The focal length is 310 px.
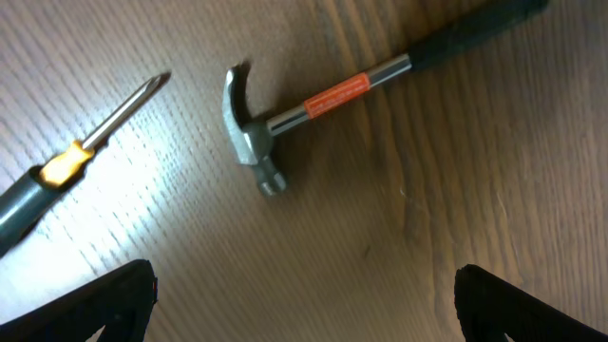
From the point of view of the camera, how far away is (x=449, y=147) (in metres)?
0.19

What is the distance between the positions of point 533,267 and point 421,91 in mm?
166

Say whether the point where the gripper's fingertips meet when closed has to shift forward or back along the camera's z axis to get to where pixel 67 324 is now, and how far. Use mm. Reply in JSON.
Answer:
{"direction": "back", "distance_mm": 33}

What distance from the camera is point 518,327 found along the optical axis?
6.8 cm

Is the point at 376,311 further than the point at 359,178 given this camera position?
Yes

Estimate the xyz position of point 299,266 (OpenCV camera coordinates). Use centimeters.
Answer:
(-0.4, 6.1, 19.8)

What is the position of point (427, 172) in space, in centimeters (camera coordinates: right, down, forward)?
(7.5, 0.1, 19.0)

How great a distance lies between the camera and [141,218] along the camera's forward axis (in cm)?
17.3

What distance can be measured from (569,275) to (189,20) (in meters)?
0.31

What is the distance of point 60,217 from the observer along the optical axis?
0.17 m

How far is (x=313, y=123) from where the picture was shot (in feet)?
0.56

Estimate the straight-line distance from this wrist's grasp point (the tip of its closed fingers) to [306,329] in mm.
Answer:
142

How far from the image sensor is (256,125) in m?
0.15

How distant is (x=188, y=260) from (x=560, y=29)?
255mm

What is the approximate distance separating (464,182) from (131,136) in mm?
196

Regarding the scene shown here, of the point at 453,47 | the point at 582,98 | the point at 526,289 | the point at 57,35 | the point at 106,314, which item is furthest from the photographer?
the point at 526,289

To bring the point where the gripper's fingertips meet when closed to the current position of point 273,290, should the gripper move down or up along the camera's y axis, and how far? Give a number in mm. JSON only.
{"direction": "down", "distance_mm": 44}

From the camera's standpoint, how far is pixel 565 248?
0.744ft

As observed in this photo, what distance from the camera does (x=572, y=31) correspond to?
17.6 cm

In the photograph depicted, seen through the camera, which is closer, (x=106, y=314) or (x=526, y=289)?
(x=106, y=314)

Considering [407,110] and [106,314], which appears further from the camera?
[407,110]

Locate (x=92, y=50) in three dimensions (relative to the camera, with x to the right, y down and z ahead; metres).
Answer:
(-0.101, -0.057, 0.144)

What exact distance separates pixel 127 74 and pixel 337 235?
14.5 cm

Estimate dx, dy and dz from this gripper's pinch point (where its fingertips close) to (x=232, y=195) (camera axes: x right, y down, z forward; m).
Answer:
(-0.041, -0.020, 0.081)

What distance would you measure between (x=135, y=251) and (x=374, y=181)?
0.15 m

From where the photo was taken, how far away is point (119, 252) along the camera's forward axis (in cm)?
17.7

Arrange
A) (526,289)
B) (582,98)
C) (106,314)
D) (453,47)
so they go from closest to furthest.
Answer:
(106,314)
(453,47)
(582,98)
(526,289)
